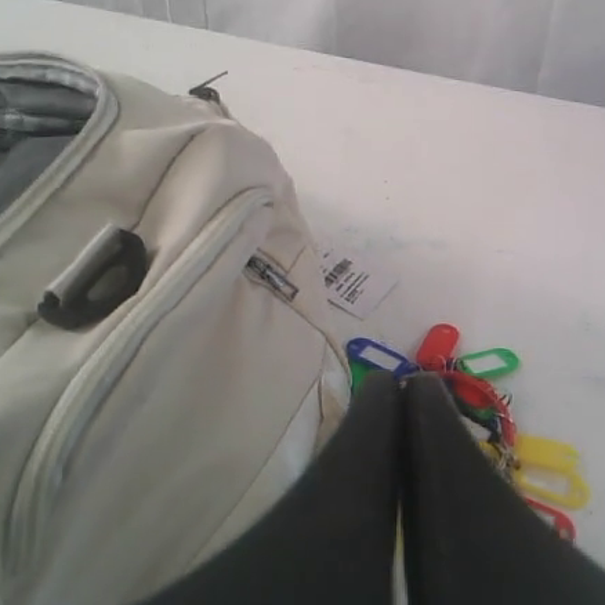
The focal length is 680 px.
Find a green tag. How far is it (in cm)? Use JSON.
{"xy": [489, 363], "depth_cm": 46.7}
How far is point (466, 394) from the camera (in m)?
0.444
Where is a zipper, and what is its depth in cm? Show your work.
Location: (98, 373)
Endpoints: (7, 535), (229, 202)
Size in pixels = sqrt((229 - 7)**2 + (535 - 202)**2) = 400 px
Actual size ~ 14.9 cm
Depth = focal length * actual size / size in pixels = 680 * 14.9 / 400 = 25.3 cm
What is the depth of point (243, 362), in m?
0.375
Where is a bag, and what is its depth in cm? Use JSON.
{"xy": [158, 376], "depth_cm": 26.2}
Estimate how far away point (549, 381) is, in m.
0.466
